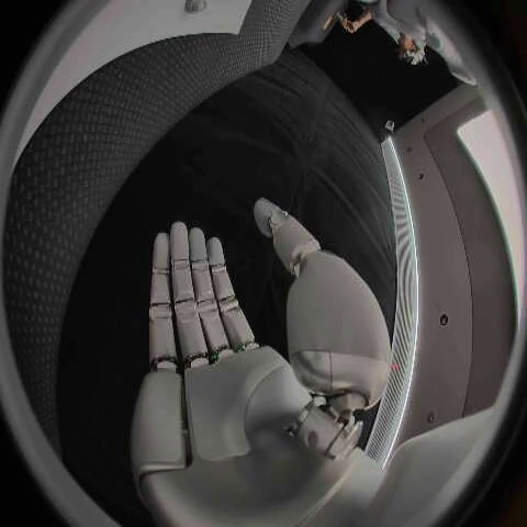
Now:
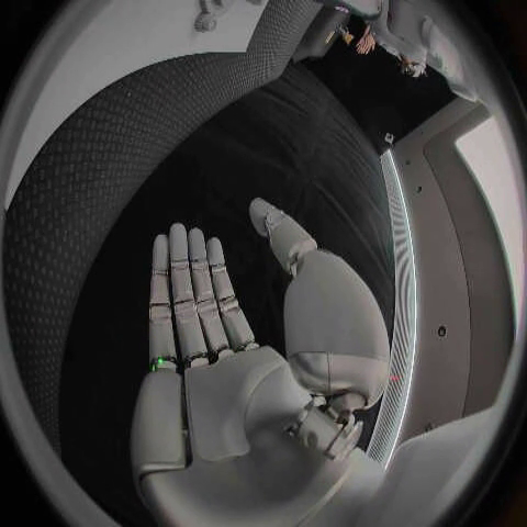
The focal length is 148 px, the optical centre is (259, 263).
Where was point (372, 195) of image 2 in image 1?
[373, 182]
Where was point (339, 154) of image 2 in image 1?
[339, 140]
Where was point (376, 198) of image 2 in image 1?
[376, 185]
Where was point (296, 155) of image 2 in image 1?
[295, 141]
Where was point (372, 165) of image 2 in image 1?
[373, 152]
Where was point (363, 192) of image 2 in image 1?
[364, 179]
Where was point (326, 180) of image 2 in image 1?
[326, 166]
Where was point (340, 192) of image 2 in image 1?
[341, 178]
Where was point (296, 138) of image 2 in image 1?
[295, 125]
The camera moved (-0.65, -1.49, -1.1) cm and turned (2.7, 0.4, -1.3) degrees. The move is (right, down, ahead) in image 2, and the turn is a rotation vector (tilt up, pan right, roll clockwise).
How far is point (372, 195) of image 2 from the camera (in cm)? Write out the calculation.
Same point in image 1: (373, 182)
Lens distortion: too large to triangulate
Depth ≈ 116.4 cm
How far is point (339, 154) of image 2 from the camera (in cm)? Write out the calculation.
Same point in image 1: (339, 140)
Lens distortion: too large to triangulate
Depth ≈ 104.1 cm
